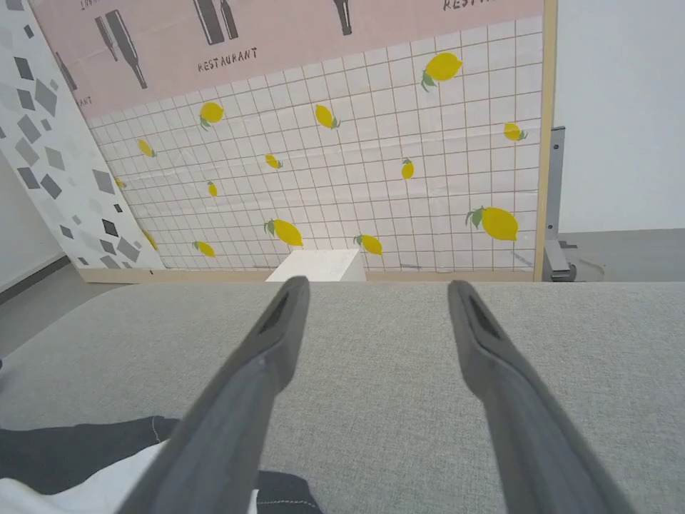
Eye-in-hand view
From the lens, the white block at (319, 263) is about 97.7 centimetres away.
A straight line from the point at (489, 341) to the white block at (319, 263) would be 90.3 centimetres long.
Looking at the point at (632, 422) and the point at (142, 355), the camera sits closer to the point at (632, 422).
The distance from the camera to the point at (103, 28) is 90.3 centimetres.
